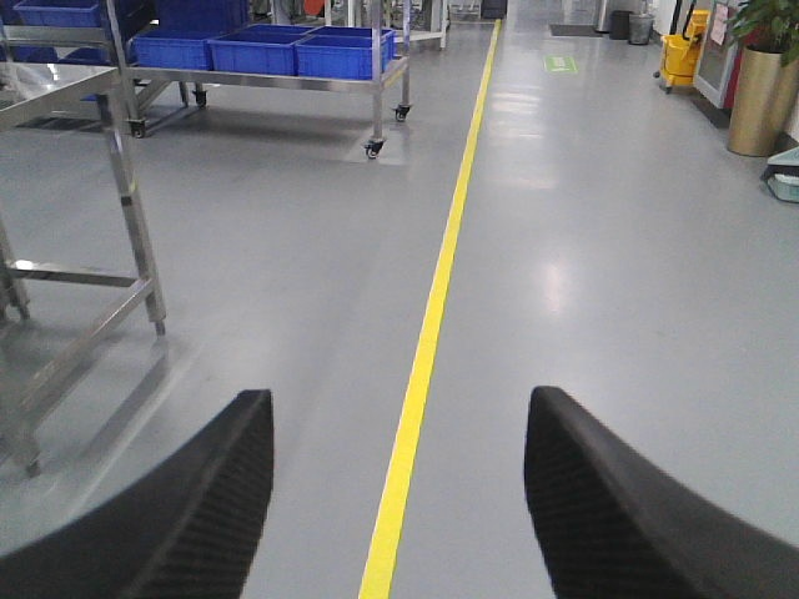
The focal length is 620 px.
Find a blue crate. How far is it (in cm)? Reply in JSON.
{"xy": [247, 50], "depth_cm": 329.6}
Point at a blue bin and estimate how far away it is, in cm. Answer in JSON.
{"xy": [331, 56], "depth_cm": 323.8}
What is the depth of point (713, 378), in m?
1.759
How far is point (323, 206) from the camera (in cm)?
277.0
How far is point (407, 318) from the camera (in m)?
1.997
